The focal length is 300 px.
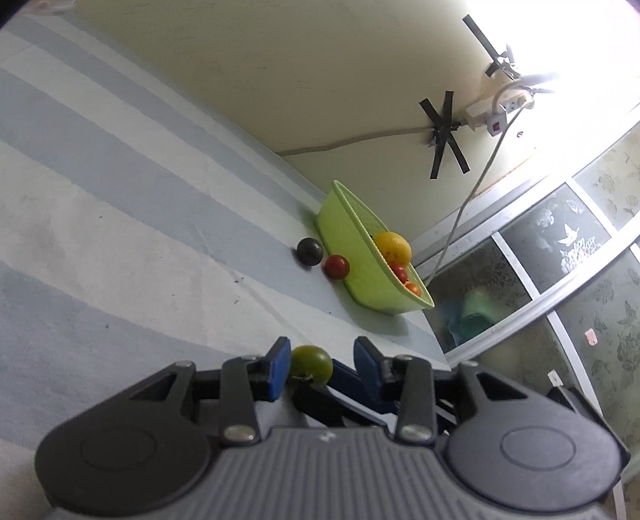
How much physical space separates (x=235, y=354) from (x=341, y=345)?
0.116 metres

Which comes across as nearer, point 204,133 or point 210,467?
point 210,467

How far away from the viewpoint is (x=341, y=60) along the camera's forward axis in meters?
0.365

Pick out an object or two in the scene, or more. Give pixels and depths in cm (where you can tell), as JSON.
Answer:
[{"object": "basket", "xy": [352, 248], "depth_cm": 32.1}, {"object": "power strip", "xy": [496, 112], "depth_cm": 41.3}, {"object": "small green tomato", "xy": [311, 364], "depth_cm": 16.0}, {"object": "patterned glass door", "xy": [560, 248]}]

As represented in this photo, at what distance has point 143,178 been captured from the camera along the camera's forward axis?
15.8 cm

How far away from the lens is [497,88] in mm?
443

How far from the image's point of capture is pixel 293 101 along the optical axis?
403 mm

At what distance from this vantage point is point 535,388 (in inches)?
18.93

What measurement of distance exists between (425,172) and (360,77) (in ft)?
0.890

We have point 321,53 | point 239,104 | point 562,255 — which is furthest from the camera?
point 562,255

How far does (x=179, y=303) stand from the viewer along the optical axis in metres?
0.137

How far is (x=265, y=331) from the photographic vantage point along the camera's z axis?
0.592ft

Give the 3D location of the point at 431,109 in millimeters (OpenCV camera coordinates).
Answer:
(194, -303, 466)

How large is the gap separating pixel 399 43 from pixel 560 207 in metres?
0.579

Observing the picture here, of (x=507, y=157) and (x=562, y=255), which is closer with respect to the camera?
(x=562, y=255)

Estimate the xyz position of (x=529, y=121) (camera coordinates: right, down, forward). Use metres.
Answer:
(0.493, -0.368, 0.528)

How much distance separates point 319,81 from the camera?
15.26 inches

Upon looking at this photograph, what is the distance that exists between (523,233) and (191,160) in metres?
0.747
